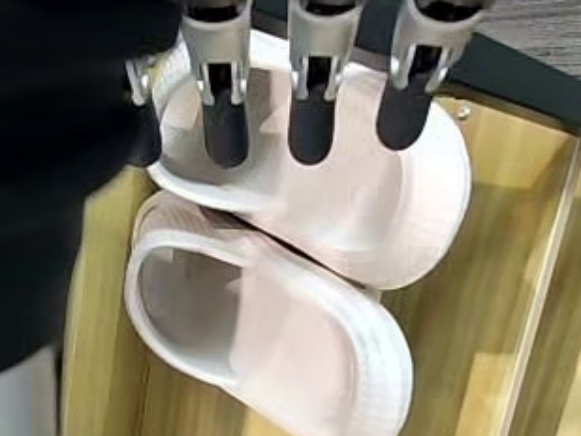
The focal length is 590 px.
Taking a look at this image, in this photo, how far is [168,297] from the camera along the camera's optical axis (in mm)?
336

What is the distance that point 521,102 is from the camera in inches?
13.15

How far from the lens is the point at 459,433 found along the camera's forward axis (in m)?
0.456

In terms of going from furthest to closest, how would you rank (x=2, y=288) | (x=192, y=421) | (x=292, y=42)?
(x=192, y=421) > (x=292, y=42) > (x=2, y=288)

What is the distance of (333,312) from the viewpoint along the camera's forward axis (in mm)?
277

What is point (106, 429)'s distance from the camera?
0.425 meters

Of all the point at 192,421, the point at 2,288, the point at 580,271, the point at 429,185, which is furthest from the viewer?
the point at 580,271

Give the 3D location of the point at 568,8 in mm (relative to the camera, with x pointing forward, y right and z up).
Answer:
(690, 285, 215)

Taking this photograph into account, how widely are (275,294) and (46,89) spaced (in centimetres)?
26.2

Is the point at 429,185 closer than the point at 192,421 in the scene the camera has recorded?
Yes

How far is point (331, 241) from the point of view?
28.3cm

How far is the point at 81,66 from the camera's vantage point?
49 mm

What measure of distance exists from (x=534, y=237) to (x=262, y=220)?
0.218m

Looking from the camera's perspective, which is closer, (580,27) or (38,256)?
(38,256)

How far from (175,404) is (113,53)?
0.400 metres

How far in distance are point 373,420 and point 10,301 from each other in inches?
9.14

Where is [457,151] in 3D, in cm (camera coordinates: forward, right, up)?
(25.7, 6.7, 2.6)

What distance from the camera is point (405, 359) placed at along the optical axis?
0.268 m

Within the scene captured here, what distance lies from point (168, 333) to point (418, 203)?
0.548ft

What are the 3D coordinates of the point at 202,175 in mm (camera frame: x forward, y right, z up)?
(322, -48, 23)

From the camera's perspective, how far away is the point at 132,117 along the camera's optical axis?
60 mm

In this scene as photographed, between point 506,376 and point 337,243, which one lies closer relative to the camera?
point 337,243

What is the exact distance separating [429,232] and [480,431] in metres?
0.264
